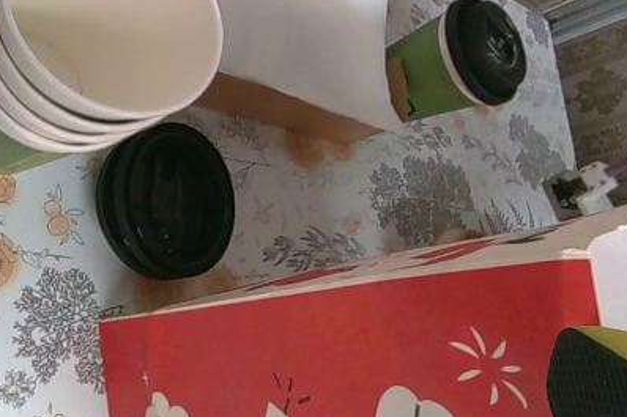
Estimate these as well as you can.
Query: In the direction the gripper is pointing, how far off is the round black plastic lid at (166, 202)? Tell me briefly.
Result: Around 24.1cm to go.
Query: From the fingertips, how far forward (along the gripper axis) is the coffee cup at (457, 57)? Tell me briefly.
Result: Still 36.4cm.
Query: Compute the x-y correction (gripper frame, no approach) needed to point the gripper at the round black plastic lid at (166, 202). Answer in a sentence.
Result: Go 4.6cm left and 12.3cm down.
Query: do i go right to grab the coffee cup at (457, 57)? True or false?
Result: True
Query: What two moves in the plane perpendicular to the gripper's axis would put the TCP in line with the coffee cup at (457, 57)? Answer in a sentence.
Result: Go 15.9cm right and 7.5cm down.
